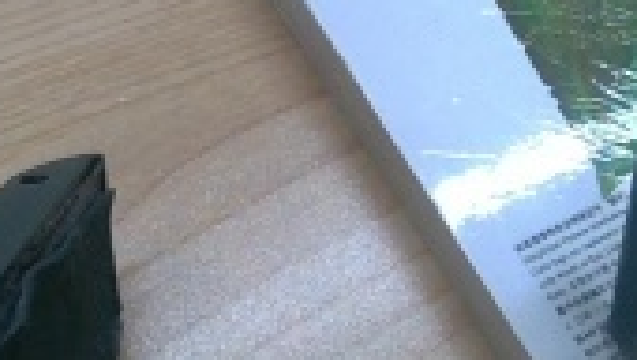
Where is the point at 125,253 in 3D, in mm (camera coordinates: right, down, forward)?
(-27, 10, 114)

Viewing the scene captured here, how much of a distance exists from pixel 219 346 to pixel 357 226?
27 mm

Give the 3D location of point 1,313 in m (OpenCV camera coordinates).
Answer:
(-0.026, 0.011, 0.067)

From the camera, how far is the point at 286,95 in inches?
5.10

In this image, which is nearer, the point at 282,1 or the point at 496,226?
the point at 496,226

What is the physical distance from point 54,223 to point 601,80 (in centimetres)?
8.2

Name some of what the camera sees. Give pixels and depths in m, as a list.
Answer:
- book (425, 20): 0.125 m

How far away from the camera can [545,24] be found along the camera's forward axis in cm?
12.7

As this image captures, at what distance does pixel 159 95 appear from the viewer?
0.127m

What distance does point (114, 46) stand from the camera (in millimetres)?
131

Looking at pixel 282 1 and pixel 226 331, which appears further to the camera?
pixel 282 1

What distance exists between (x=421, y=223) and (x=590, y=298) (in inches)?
1.04

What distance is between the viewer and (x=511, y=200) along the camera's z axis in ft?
0.365

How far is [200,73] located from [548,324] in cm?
6.5

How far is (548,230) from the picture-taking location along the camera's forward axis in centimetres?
10.9

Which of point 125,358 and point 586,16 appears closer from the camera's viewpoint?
point 125,358

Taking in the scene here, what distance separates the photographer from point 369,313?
113mm

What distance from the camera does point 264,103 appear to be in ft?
0.421
